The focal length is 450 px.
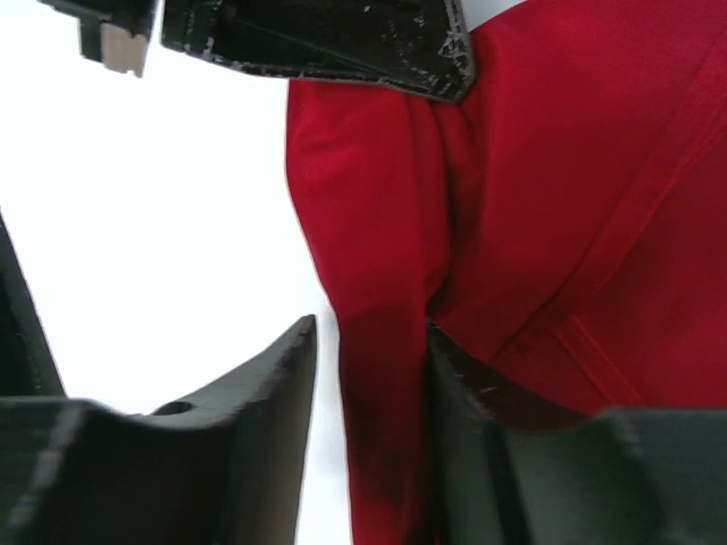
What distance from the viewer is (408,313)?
0.130 metres

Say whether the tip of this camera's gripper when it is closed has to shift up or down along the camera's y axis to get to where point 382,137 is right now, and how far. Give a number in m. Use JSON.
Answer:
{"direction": "up", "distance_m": 0.055}

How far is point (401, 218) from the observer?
131 mm

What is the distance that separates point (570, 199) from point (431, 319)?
55 mm

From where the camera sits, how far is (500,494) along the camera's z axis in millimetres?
61

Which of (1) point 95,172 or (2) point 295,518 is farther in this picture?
(1) point 95,172

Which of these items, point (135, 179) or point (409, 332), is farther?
point (135, 179)

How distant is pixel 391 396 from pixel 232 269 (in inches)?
3.49

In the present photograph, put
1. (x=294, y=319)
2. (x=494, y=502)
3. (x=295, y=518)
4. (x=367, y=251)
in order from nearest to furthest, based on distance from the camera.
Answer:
(x=494, y=502)
(x=295, y=518)
(x=367, y=251)
(x=294, y=319)

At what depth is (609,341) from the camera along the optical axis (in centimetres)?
13.7

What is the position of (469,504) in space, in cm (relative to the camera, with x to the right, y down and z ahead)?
(1.7, 3.9, 7.5)

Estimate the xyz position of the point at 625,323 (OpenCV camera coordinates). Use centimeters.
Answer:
(7.8, 1.6, 13.6)

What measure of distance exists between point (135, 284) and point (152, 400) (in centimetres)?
5.1

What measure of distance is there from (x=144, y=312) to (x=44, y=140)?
0.307 feet

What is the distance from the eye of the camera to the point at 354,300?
134 millimetres

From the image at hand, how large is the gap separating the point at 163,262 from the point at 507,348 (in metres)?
0.142

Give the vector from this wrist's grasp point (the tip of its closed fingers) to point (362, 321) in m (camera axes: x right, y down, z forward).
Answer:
(0.000, -0.002, -0.016)

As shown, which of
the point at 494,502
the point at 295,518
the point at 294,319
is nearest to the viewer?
the point at 494,502

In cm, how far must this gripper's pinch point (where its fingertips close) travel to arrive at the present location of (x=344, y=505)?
7.9

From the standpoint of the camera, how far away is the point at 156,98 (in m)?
0.188

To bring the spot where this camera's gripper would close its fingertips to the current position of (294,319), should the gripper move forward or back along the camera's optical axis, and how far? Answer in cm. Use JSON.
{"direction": "forward", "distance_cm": 2.6}

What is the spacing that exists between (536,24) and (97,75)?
0.181m

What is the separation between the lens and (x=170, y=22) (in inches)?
3.92

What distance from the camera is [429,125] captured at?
0.437 ft

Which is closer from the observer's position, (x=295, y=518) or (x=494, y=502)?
(x=494, y=502)

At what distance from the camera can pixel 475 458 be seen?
7.0 centimetres

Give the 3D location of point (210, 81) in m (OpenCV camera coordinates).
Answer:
(-0.063, -0.076, 0.181)
